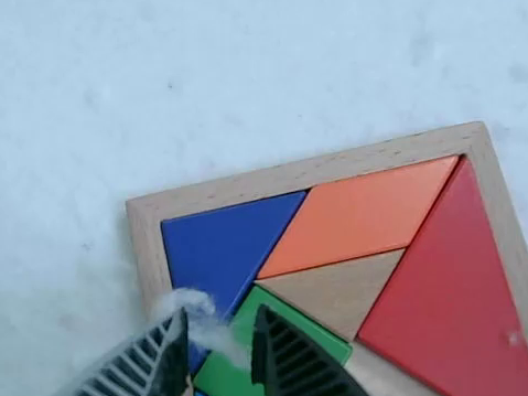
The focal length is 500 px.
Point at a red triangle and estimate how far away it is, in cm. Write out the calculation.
Location: (442, 319)
Endpoints: (379, 353), (515, 311)
Span in the image = √((515 - 379)² + (353 - 311)²) = 142 px
True span ≈ 4.1 cm
Depth = focal length · true span / span in the image = 500 · 4.1 / 142 = 14.4 cm
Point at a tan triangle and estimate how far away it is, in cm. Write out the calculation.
Location: (337, 293)
Endpoints: (329, 265), (345, 337)
Span in the image = √((345 - 329)² + (337 - 265)²) = 74 px
True span ≈ 2.1 cm
Depth = focal length · true span / span in the image = 500 · 2.1 / 74 = 14.2 cm
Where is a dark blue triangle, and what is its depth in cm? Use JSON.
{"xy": [219, 247], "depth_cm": 14.4}
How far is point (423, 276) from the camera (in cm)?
14.2
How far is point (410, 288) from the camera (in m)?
0.14
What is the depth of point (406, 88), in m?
0.16
